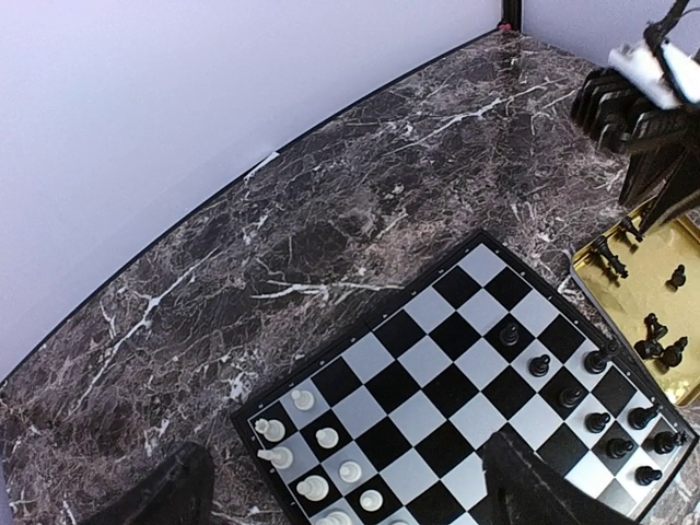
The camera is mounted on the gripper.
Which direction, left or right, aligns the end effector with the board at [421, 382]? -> Right
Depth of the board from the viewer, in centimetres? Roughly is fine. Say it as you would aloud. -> Twenty-seven centimetres
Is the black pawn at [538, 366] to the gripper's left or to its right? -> Right
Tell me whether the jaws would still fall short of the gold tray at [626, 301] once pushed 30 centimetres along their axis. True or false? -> False
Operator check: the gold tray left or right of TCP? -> Right
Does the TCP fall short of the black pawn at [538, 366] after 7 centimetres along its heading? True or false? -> True
